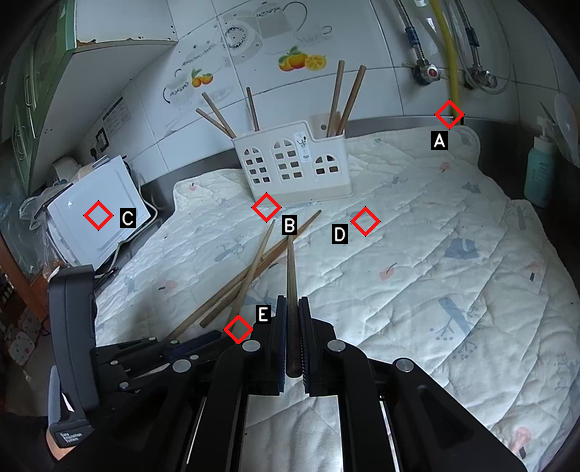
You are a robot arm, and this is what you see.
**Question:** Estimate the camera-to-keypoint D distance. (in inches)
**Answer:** 11.5

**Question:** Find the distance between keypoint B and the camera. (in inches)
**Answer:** 16.5

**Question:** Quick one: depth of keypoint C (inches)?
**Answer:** 17.9

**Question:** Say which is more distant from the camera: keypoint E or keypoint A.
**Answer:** keypoint A

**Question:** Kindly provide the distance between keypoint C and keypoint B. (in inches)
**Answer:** 19.6

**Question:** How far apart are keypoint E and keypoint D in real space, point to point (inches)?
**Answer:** 8.3

